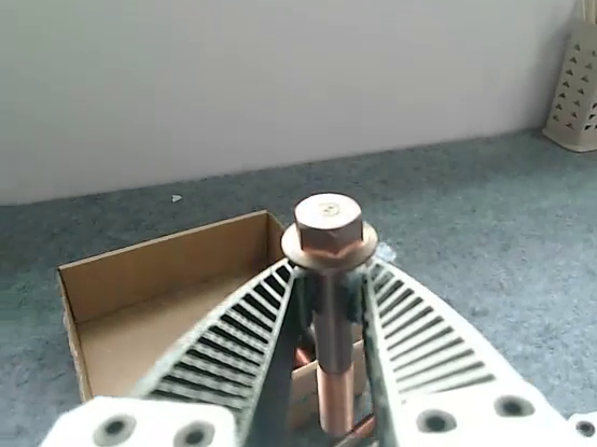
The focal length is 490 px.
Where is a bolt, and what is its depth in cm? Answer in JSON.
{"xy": [329, 221], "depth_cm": 11.3}
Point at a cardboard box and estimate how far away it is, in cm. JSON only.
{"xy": [133, 298], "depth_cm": 35.4}
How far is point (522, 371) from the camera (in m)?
0.337
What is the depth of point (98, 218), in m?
0.445
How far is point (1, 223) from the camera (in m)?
0.428
